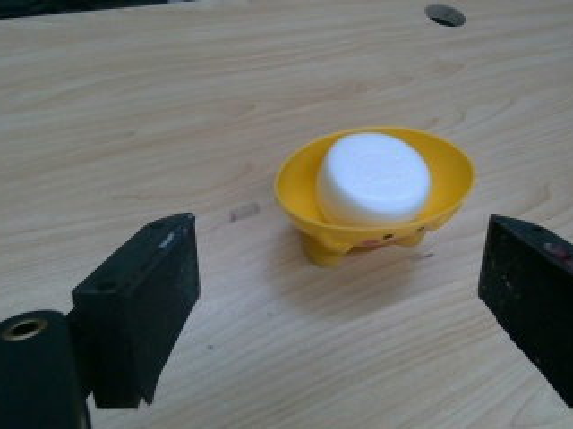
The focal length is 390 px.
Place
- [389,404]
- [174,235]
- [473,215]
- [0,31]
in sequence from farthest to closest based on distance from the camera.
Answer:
[0,31] → [473,215] → [389,404] → [174,235]

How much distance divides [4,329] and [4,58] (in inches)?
14.57

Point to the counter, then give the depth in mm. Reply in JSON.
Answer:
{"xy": [104, 117], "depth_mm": 311}

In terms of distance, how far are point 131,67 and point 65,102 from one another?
6.6cm

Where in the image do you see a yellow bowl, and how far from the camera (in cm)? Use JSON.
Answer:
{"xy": [450, 174], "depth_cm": 24.4}

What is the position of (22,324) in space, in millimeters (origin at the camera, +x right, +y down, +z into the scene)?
(-43, 18, 64)

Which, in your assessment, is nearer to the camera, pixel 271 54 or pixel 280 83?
pixel 280 83

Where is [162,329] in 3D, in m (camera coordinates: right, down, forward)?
(-0.025, 0.023, 0.078)

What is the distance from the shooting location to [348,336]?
0.751 ft

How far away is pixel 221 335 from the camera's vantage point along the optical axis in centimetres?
22.3

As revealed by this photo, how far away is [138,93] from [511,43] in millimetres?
408

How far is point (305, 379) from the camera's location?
0.701 feet

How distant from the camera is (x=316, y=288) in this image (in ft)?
0.801

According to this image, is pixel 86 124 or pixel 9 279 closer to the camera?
pixel 9 279

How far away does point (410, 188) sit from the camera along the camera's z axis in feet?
0.702

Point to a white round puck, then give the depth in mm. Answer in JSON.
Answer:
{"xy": [371, 176], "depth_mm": 217}

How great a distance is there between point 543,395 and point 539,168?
192mm

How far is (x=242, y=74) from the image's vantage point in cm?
35.6

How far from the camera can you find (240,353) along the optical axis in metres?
0.219

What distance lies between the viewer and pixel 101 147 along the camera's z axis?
0.293 meters
